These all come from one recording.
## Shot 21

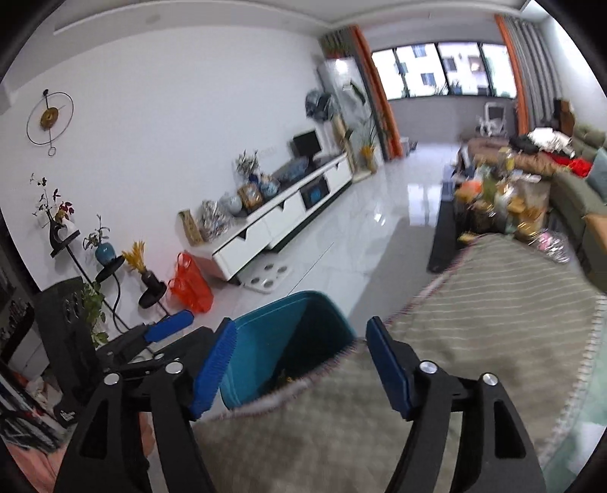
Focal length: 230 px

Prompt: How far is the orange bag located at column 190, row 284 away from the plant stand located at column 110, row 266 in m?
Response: roughly 0.56m

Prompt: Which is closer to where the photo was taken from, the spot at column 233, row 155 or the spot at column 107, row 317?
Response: the spot at column 107, row 317

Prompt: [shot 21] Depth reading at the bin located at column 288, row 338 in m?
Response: roughly 0.43m

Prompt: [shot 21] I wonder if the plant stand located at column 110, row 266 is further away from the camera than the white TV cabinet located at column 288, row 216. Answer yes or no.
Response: no

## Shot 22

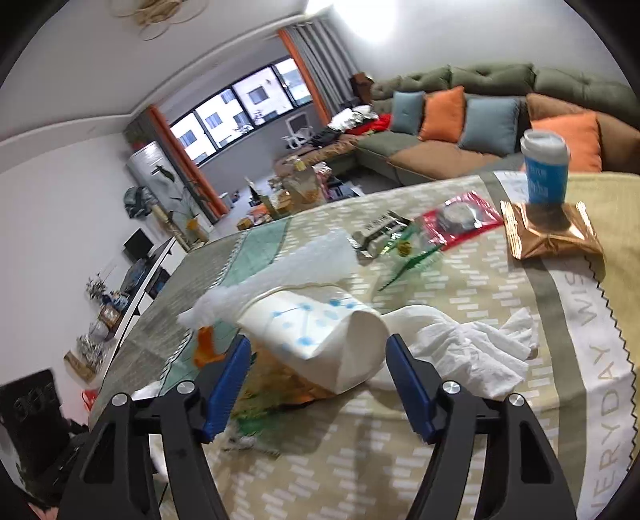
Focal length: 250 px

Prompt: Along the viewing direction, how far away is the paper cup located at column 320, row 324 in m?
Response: roughly 0.13m

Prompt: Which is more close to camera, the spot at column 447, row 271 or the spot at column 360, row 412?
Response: the spot at column 360, row 412

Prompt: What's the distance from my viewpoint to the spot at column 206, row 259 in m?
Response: roughly 0.40m

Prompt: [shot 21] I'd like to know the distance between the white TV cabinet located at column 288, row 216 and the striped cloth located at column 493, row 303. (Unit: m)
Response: roughly 1.80m

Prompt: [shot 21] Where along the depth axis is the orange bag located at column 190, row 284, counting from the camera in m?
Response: roughly 1.42m

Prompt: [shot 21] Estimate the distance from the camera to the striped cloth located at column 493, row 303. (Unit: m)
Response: roughly 0.17m

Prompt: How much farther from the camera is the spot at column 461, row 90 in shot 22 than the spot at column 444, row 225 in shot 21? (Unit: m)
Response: 0.13m

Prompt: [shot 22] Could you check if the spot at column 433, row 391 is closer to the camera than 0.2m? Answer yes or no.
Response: yes

